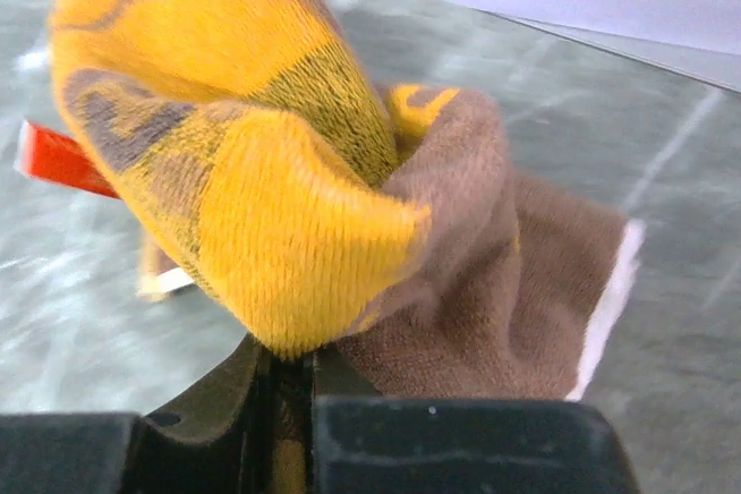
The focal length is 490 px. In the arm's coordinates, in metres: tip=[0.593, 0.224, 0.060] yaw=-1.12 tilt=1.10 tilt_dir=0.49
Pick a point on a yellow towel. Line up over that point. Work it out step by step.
Yellow towel: pixel (280, 204)
Spot straight below the gripper: (297, 331)
Offset right in the image ≈ 0.003 m
Offset up in the image ≈ 0.018 m
Image right, in the arm's axes = (cos(yaw), sin(yaw)) = (cos(-1.12), sin(-1.12)) = (0.436, -0.900)
Image up, in the arm's axes = (-sin(yaw), cos(yaw)) = (0.900, 0.436)
Move = offset right × image right + offset up × image up = 0.003 × (0.436, -0.900) + 0.018 × (0.900, 0.436) = (0.018, 0.005) m
New position = tip + move = (0.593, 0.224) + (0.018, 0.005) = (0.611, 0.229) m
Distance to move = √(0.018² + 0.005²) = 0.019 m
Already lined up (within 0.02 m)? 0.019 < 0.02, so yes
